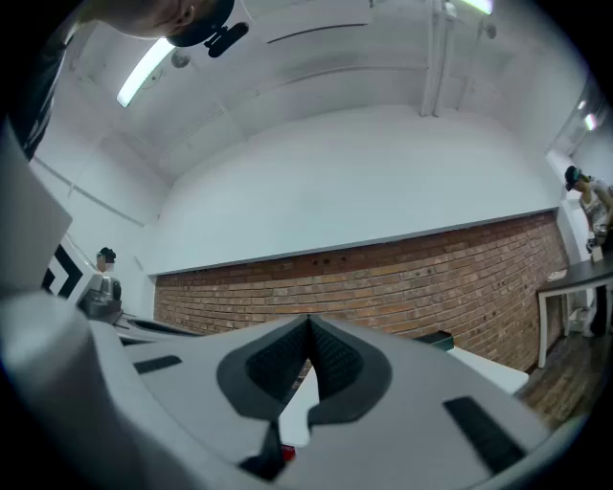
Input: Which lies at a shorter distance from the camera: the point at (417, 210) or the point at (281, 298)? Answer in a sentence.
Output: The point at (417, 210) is closer to the camera.
Input: Find the distance between the point at (399, 188) and the point at (305, 263). Use metres. Tell me briefly.
Output: Straight line: 0.84 m.
Input: Find the depth of the point at (240, 249). Use metres. Tell me briefly.
Output: About 1.01 m.
Input: Depth of the point at (305, 263) from the viewer, in metres? Answer in a sentence.
Output: The depth is 1.01 m.
Input: What's the camera depth reading for the point at (226, 322), in metres? Tell me briefly.
Output: Close to 1.01 m.
Input: Tell me the distance from the viewpoint to the point at (399, 188). Use metres. Tell me briefly.
Output: Depth: 0.85 m.
